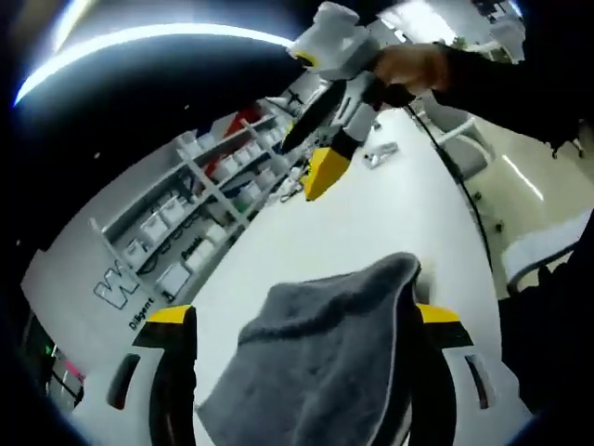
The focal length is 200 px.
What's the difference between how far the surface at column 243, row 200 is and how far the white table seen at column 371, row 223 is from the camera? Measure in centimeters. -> 275.4 cm.
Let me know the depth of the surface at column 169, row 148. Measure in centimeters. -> 270.6 cm.
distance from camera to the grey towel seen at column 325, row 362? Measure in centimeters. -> 19.3 cm.
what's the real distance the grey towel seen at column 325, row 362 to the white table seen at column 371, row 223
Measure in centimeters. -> 26.9 cm.
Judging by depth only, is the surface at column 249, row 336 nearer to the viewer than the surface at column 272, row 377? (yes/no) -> No.
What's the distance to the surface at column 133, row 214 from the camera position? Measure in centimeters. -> 177.2 cm.
